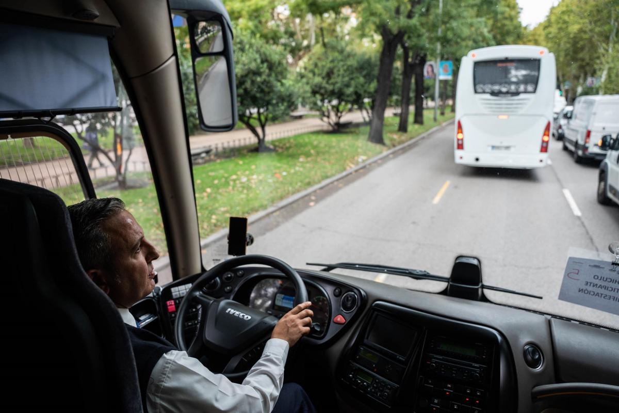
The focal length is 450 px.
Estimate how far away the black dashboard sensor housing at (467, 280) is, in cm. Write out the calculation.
Opposite edges: (464, 255), (464, 299)
True size ≈ 22.6 cm
Apparent size = 299 - 255 = 44 px
Depth = focal length · true size / apparent size = 450 · 22.6 / 44 = 231.1 cm
